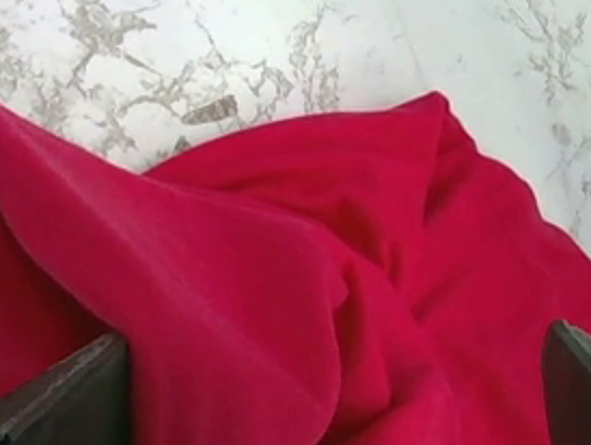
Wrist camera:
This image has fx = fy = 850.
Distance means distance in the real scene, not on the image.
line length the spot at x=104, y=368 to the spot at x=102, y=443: 11 millimeters
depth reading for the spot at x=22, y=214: 164 millimeters
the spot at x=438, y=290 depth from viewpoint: 333 millimeters
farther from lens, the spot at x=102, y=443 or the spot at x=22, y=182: the spot at x=22, y=182
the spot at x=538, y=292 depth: 358 millimeters
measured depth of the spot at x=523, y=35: 443 millimeters
